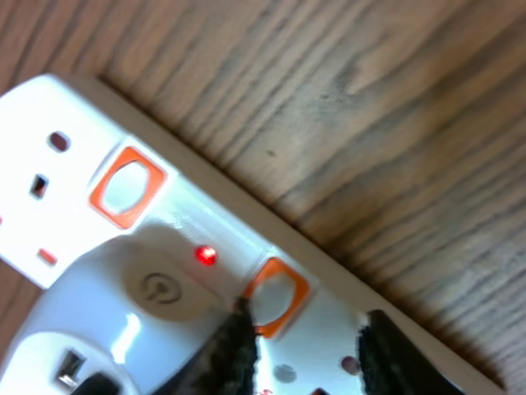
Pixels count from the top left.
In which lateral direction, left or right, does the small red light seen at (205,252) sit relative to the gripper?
left
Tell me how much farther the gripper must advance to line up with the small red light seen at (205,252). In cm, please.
about 1.6 centimeters
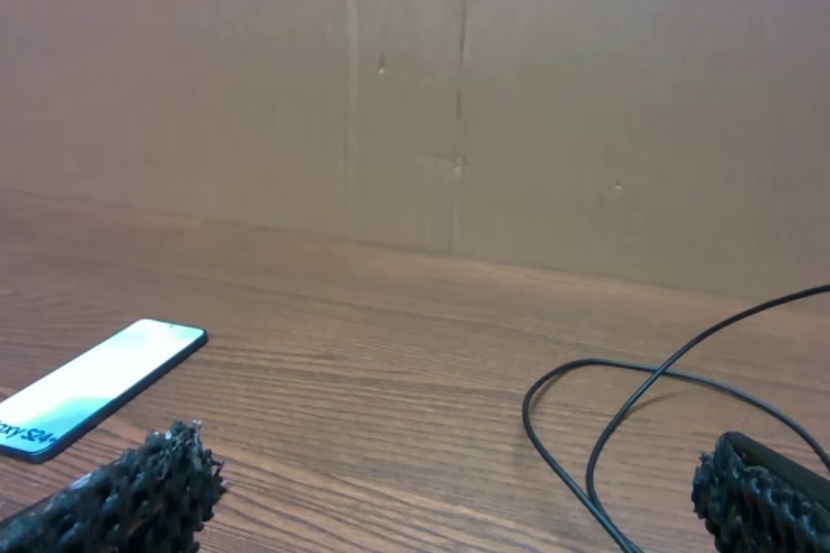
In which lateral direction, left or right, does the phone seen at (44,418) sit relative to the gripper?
left
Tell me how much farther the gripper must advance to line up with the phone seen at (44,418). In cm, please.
about 20.1 centimeters
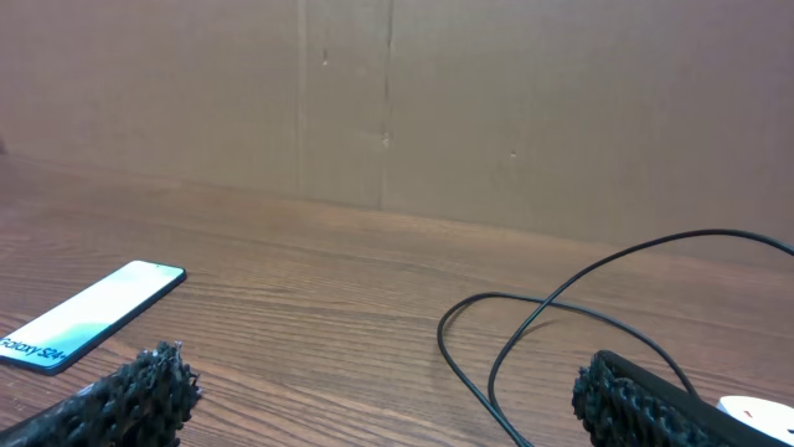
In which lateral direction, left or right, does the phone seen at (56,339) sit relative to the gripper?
left
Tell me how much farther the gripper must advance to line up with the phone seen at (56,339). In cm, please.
about 20.1 centimeters
